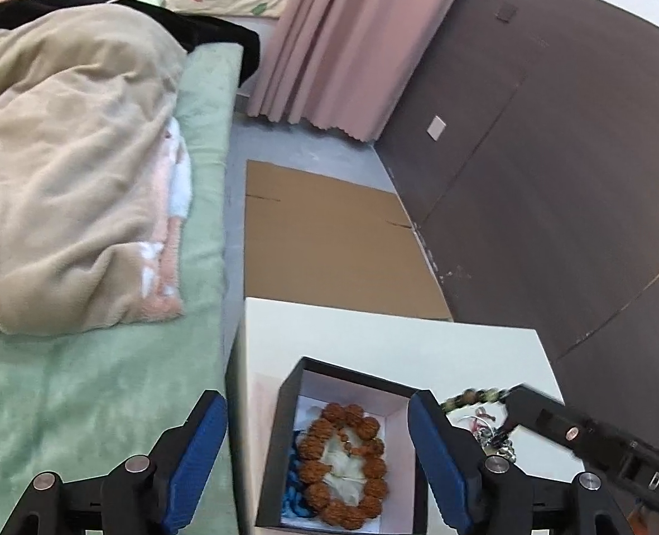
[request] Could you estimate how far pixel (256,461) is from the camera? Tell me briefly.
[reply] In camera coordinates, pixel (256,461) has a depth of 22.1 cm.
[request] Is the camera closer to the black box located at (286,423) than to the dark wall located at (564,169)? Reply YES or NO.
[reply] YES.
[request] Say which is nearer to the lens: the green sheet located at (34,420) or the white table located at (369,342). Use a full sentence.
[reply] Between the green sheet located at (34,420) and the white table located at (369,342), the lens is nearest to the green sheet.
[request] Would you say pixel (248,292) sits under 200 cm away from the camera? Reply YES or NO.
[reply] YES.
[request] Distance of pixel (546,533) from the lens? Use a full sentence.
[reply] The estimated depth of pixel (546,533) from the camera is 24.4 cm.
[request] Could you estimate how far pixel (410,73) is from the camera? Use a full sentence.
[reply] From where the picture was taken, pixel (410,73) is about 146.9 cm away.
